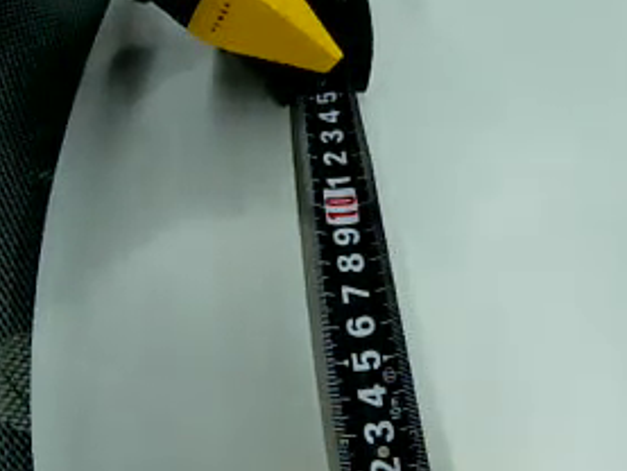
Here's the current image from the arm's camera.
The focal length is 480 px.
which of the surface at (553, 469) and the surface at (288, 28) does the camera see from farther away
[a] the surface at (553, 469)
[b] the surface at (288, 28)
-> b
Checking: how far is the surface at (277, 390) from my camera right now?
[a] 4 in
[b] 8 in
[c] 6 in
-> c
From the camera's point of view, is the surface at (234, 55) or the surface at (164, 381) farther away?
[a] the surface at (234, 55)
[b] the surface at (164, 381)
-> a
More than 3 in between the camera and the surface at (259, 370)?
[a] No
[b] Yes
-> b
